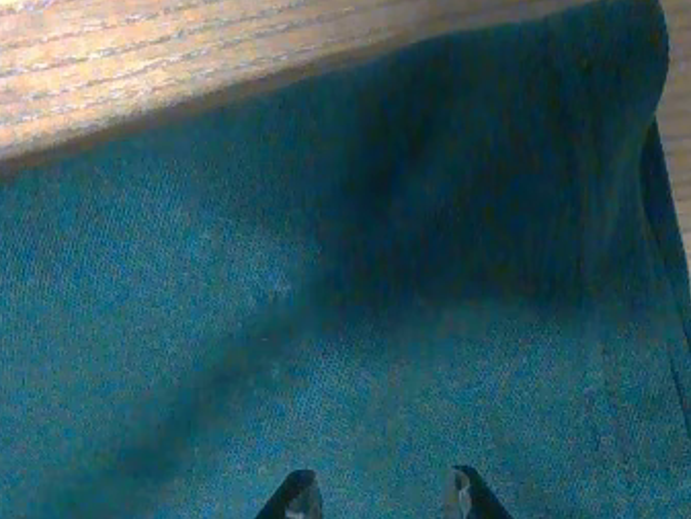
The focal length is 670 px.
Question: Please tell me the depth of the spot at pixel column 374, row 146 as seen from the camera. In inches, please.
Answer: 5.9 inches

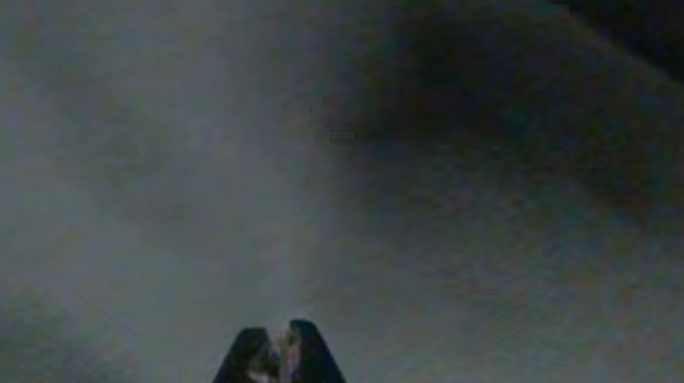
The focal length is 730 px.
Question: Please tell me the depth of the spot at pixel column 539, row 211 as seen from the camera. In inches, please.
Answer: 5.4 inches

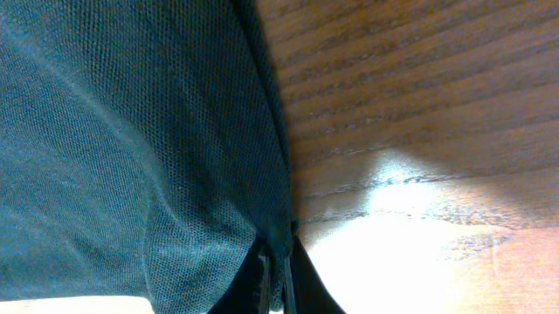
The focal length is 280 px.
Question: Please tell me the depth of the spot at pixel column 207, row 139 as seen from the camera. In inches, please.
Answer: 3.1 inches

